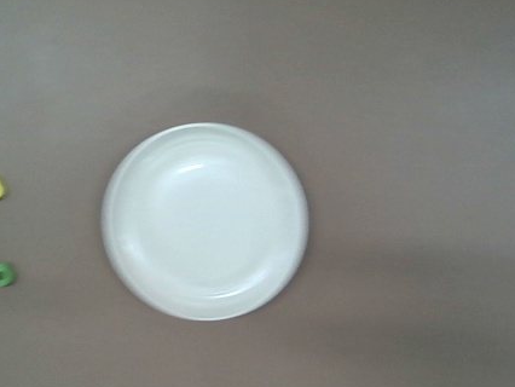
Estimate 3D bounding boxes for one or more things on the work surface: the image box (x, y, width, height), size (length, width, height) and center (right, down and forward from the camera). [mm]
- white plate: [102, 123, 206, 197], [199, 195, 23], [-52, 32, 478] mm

